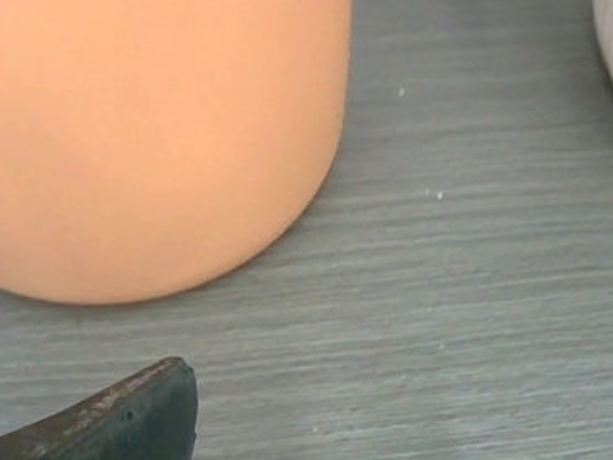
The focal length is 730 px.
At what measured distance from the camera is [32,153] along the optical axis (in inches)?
9.12

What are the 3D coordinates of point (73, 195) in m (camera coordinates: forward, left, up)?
(0.253, 0.074, 0.011)

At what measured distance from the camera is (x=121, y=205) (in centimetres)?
26.1

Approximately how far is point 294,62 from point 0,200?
10.6cm

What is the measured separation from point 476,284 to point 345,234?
0.067 m

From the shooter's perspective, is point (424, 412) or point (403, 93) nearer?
point (424, 412)

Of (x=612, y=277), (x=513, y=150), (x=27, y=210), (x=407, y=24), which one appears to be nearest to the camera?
(x=27, y=210)

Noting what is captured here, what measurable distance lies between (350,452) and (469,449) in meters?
0.048

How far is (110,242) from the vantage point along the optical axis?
0.913 feet

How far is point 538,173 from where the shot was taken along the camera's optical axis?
36.1 cm

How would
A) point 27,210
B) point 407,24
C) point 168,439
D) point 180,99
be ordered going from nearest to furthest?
point 168,439 < point 180,99 < point 27,210 < point 407,24

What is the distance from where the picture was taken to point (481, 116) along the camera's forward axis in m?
0.386

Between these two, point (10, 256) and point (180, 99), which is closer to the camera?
point (180, 99)

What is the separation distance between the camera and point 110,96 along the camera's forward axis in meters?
0.219

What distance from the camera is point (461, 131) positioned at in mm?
380

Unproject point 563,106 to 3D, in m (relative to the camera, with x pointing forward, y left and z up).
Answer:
(0.387, -0.141, 0.068)

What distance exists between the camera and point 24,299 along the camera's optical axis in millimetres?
341

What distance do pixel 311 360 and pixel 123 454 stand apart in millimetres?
199

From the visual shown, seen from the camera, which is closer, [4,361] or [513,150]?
[4,361]

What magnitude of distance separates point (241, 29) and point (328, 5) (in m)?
0.052

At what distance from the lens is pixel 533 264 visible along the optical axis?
331mm

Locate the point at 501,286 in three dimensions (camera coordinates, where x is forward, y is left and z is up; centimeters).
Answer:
(32.5, -9.0, -2.6)

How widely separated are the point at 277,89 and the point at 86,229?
83mm
